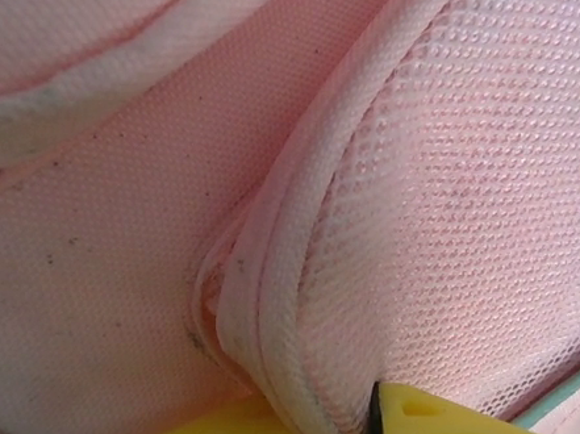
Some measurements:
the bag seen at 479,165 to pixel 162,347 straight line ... 0.060 m
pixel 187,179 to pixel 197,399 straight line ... 0.039 m
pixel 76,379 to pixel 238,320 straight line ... 0.030 m
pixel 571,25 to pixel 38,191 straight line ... 0.088 m
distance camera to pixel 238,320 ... 0.073 m
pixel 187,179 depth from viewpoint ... 0.081 m
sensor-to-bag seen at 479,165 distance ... 0.082 m
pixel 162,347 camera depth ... 0.087 m
